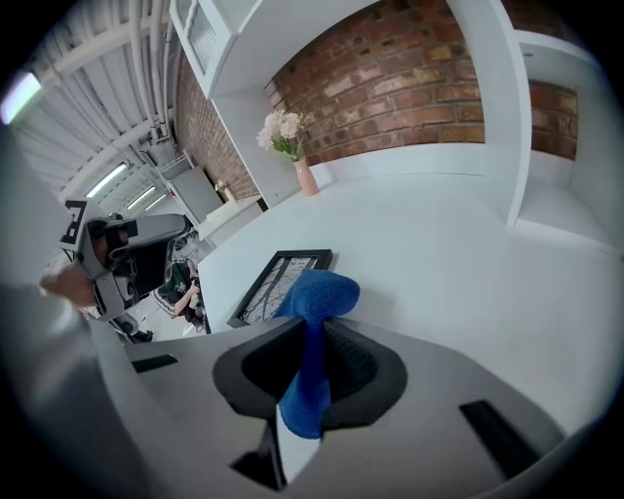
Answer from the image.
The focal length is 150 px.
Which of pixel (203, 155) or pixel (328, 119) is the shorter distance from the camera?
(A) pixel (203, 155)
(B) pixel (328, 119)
B

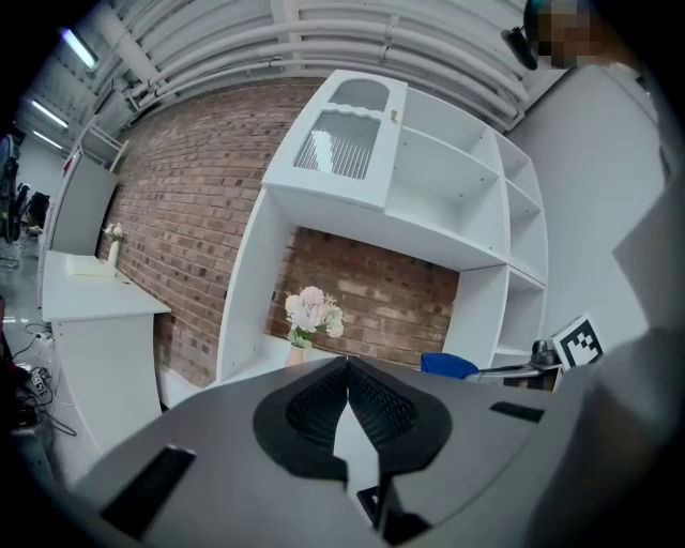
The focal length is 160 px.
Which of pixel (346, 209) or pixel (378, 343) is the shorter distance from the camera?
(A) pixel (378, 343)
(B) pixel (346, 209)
B

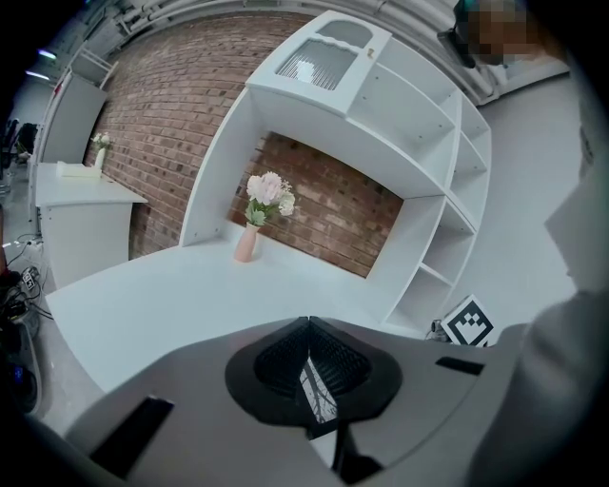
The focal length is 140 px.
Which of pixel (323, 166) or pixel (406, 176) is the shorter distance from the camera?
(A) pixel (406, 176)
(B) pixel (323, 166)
A

